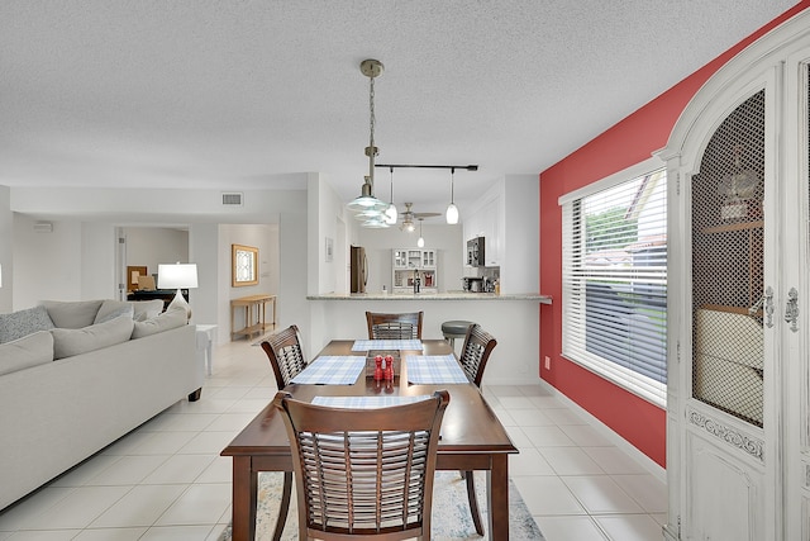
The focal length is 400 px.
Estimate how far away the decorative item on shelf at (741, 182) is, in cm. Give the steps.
Opposite edges: (739, 144), (725, 221)
Physical size ≈ 29.3 cm
Apparent size = √((739 - 725)² + (221 - 144)²) = 78 px
Distance from the camera = focal length · physical size / apparent size = 400 · 29.3 / 78 = 150.3 cm
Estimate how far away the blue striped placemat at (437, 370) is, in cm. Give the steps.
Opposite edges: (406, 371), (463, 370)
Physical size ≈ 31.3 cm
Apparent size = √((463 - 406)² + (371 - 370)²) = 57 px
Distance from the camera = focal length · physical size / apparent size = 400 · 31.3 / 57 = 219.6 cm
